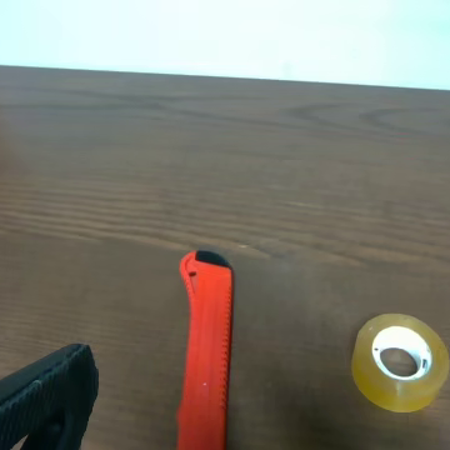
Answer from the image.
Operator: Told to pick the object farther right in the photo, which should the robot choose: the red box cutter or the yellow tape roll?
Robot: the yellow tape roll
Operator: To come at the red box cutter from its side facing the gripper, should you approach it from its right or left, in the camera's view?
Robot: right
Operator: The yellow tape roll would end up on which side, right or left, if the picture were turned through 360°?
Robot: right
